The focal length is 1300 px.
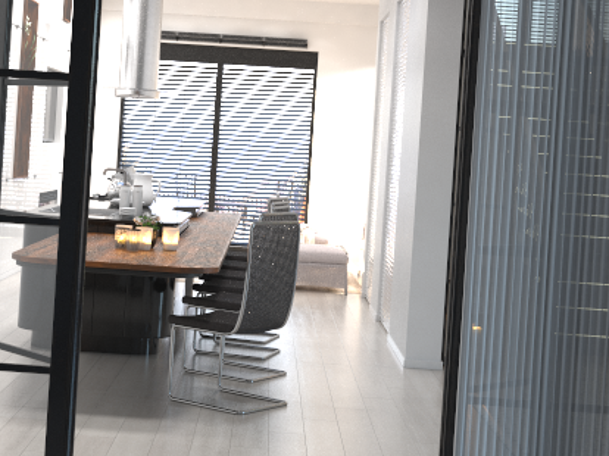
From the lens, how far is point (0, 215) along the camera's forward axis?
14.9ft

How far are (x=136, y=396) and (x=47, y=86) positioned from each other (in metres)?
3.00

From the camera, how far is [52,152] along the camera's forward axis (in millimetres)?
4543

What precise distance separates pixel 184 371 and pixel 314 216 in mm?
9194

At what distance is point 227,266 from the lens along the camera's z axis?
1027 centimetres

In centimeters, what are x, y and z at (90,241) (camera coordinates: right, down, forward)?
(-125, 8, 756)

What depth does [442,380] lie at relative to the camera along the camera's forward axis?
845cm

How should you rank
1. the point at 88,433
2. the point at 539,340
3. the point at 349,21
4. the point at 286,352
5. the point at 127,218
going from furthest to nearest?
1. the point at 349,21
2. the point at 286,352
3. the point at 127,218
4. the point at 88,433
5. the point at 539,340

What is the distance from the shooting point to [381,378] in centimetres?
833

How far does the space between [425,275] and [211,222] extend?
2.07 meters

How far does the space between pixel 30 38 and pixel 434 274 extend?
477 cm

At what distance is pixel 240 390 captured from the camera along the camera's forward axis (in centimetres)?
758

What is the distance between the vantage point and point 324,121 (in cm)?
1708

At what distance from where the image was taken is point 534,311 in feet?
14.2

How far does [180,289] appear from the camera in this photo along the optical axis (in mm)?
9105

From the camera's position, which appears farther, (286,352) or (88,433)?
(286,352)

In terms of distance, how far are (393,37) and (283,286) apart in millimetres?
4533

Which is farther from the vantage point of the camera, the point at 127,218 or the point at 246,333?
the point at 127,218

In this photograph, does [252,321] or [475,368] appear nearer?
[475,368]

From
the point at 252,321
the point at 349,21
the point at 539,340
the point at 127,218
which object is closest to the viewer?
the point at 539,340

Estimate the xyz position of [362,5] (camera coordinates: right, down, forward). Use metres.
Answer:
(0.76, -2.91, 16.94)

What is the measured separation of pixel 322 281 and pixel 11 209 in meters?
8.54

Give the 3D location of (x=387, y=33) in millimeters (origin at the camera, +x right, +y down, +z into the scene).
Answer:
(767, -1806, 12060)
